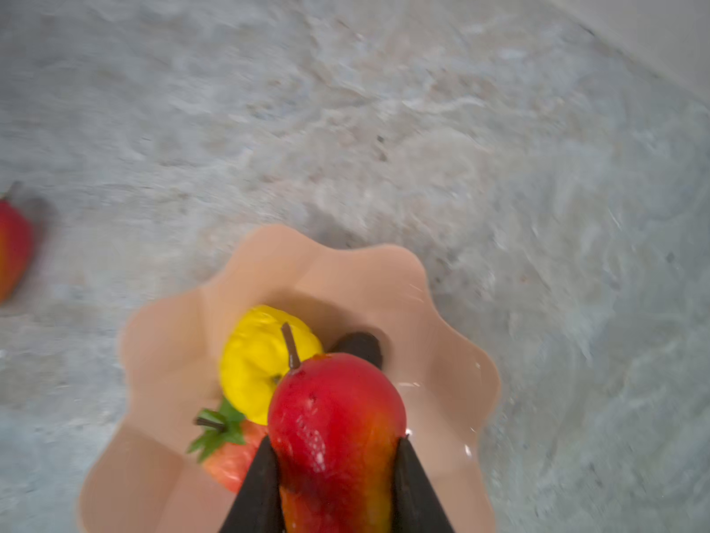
The distance between the lens and the spot at <576, 420> is 26.4 centimetres.
The camera sees the spot at <554, 133> at a depth of 33.0 centimetres.
The distance from the camera to the spot at <513, 345> is 27.4 centimetres.
The range from the camera to the spot at <146, 384> is 20.6 centimetres.
The spot at <445, 134> appears at a camera distance of 31.5 centimetres.
The range from the camera to the spot at <545, 432> is 26.0 centimetres.
